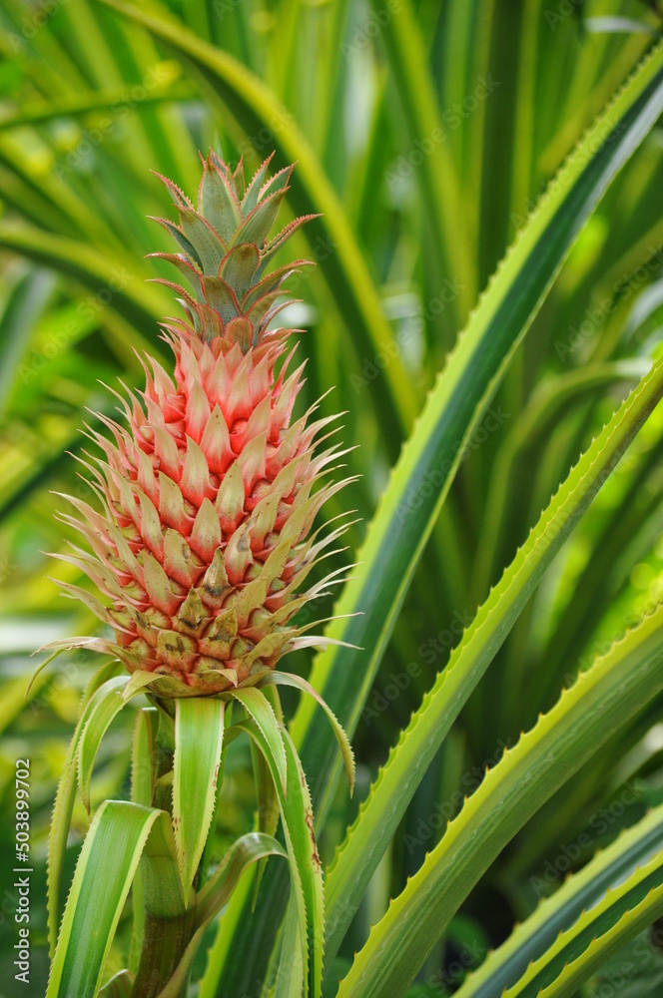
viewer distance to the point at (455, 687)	50 cm
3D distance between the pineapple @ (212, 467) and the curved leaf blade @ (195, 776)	12 cm
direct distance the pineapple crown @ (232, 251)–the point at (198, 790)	20 cm
